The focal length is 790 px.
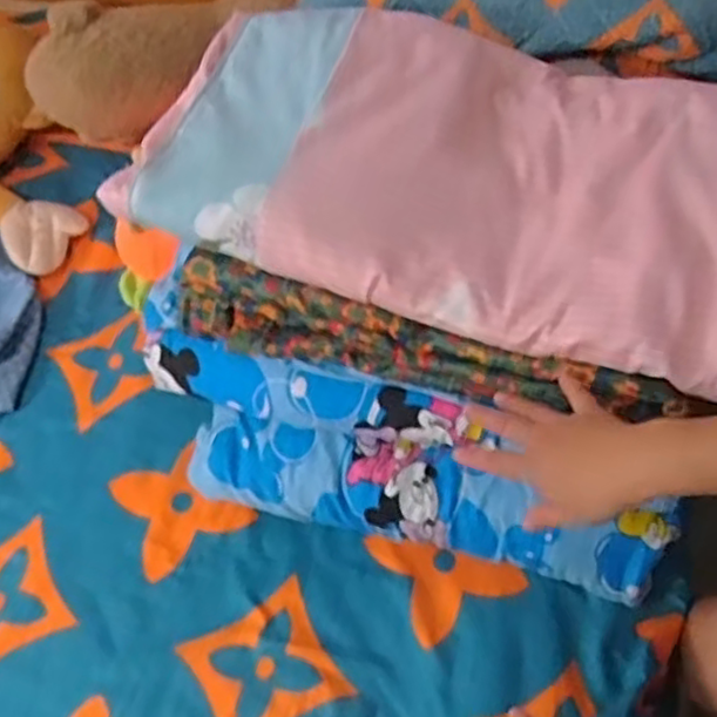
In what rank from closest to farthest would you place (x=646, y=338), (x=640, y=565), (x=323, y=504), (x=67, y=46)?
(x=646, y=338)
(x=640, y=565)
(x=323, y=504)
(x=67, y=46)

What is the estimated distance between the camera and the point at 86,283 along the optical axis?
1.12m

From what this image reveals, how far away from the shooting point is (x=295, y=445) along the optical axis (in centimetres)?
82.7

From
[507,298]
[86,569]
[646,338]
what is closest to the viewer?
[646,338]

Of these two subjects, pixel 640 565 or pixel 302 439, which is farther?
pixel 302 439

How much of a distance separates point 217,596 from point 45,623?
0.610 ft

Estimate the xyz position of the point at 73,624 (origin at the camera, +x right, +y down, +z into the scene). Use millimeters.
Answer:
(-301, 286, 879)

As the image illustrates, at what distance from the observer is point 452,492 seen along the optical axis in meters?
0.77

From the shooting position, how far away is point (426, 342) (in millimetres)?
677

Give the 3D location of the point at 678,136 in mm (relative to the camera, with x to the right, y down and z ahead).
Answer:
(278, -191, 654)

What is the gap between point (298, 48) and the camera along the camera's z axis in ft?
2.54

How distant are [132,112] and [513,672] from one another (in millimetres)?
858

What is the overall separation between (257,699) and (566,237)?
54.5cm

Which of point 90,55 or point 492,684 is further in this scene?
point 90,55

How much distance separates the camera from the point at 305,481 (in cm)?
82.5

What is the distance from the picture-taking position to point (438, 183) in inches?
27.05

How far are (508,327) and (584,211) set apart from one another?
136 millimetres

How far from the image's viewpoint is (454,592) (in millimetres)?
823

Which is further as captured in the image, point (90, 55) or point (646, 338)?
point (90, 55)

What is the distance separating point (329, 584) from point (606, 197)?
49.9 cm

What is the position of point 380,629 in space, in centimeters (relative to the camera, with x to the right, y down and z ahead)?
(2.7, 28.6, 83.2)

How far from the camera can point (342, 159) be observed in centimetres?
68.4

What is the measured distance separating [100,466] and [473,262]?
0.55 metres
